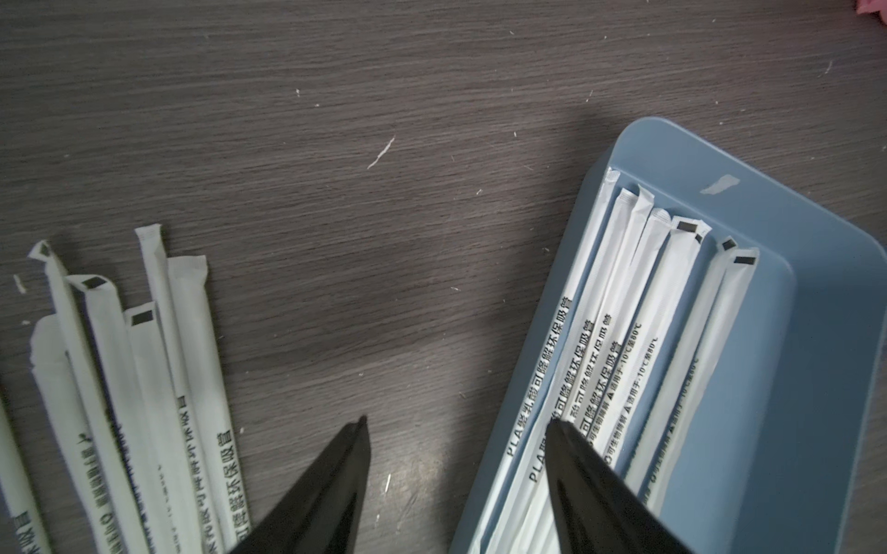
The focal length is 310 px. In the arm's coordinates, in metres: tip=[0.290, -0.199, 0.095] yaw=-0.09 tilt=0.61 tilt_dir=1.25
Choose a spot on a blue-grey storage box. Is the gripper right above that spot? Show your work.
Blue-grey storage box: pixel (762, 479)
Going straight down, the gripper lands at: (427, 382)
Error right in the picture ≈ 0.207 m
Error up in the picture ≈ -0.061 m
Picture right, in the arm's axes = (cos(yaw), sin(yaw)) = (cos(-0.09), sin(-0.09)) = (0.996, -0.090)
Picture up, in the arm's axes = (-sin(yaw), cos(yaw)) = (0.090, 0.996)
Move = error right × picture right + error up × picture up = 0.207 × (0.996, -0.090) + (-0.061) × (0.090, 0.996) = (0.201, -0.079) m
New position = tip + move = (0.290, -0.199) + (0.201, -0.079) = (0.491, -0.278) m
Distance to move = √(0.201² + (-0.079)²) = 0.216 m
Lined up (within 0.02 m)? 0.216 ≥ 0.02, so no
